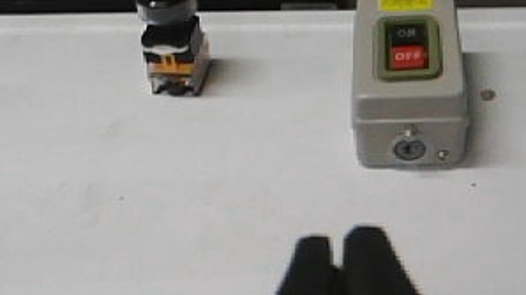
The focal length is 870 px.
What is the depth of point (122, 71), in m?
0.538
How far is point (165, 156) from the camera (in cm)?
47.3
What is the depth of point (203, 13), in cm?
58.9
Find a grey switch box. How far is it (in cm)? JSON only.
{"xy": [406, 82], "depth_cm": 43.6}
